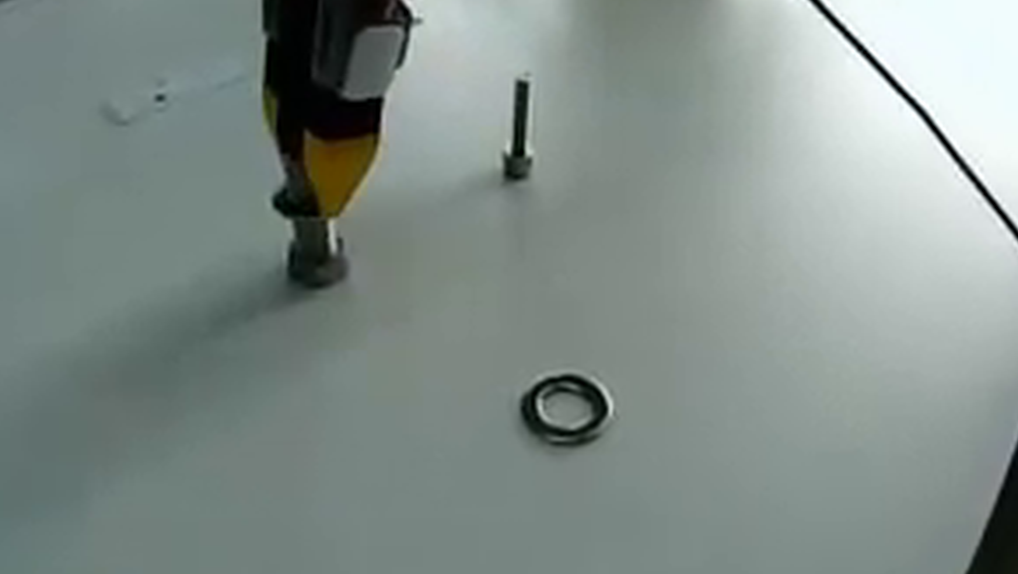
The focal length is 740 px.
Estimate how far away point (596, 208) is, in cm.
40.3
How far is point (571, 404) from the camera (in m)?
0.29
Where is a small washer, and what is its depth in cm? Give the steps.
Pixel: (571, 383)
Edges: (522, 409), (610, 409)
Apparent size = 610 - 522 = 88 px
Real size ≈ 3.4 cm
Distance from the camera = focal length · real size / apparent size = 740 · 3.4 / 88 = 28.6 cm
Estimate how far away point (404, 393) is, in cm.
28.5
